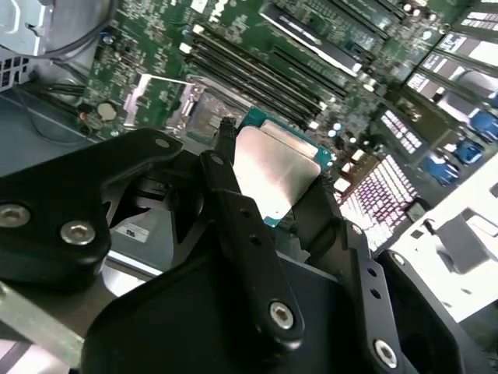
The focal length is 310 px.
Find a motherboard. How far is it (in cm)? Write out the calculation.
Pixel: (180, 65)
Edges: (90, 75), (410, 75)
Size in pixels = 410 - 90 = 320 px
Actual size ~ 33.2 cm
Distance = focal length * actual size / size in pixels = 310 * 33.2 / 320 = 32.2 cm
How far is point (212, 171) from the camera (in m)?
0.101
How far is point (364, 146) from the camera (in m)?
0.343
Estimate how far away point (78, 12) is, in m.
0.305
